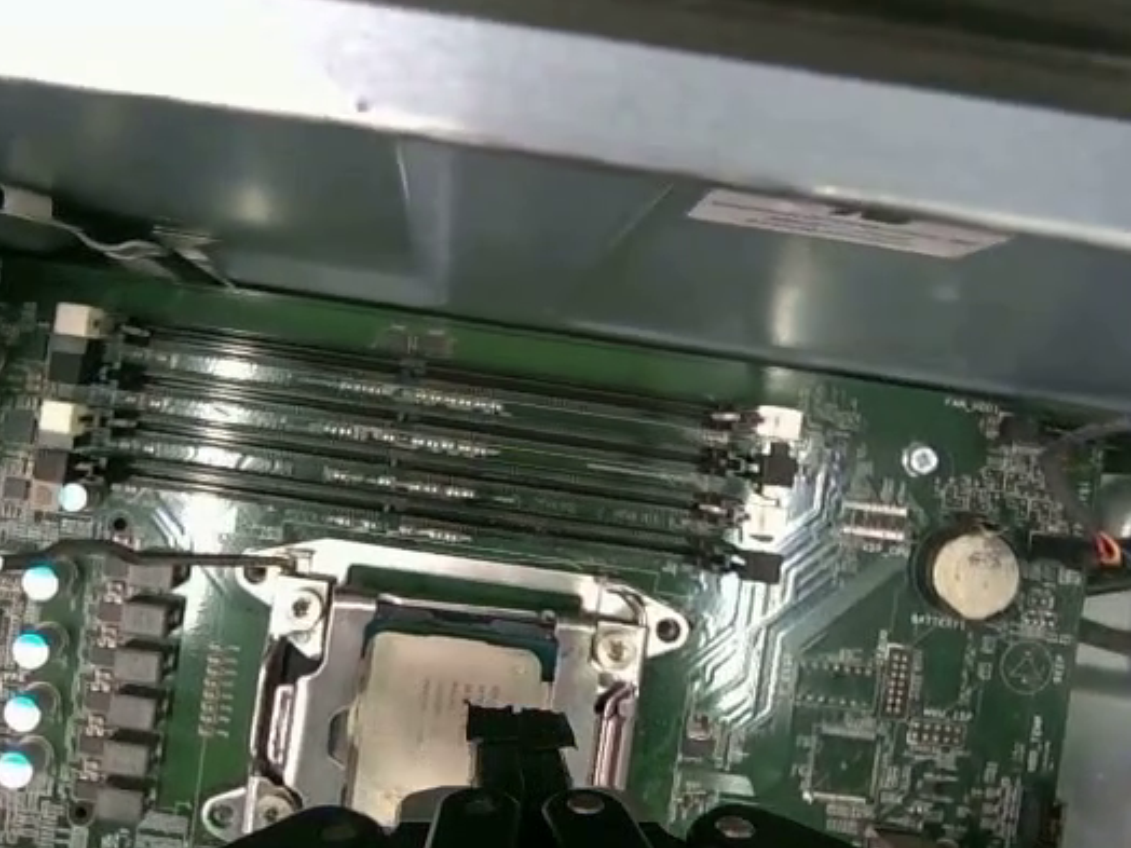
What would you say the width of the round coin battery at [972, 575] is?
approx. 2.3cm
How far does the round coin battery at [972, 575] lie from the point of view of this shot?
approx. 19.3cm
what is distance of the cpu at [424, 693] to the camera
approx. 18.8cm
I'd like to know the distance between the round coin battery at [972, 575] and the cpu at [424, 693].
approx. 12.7cm
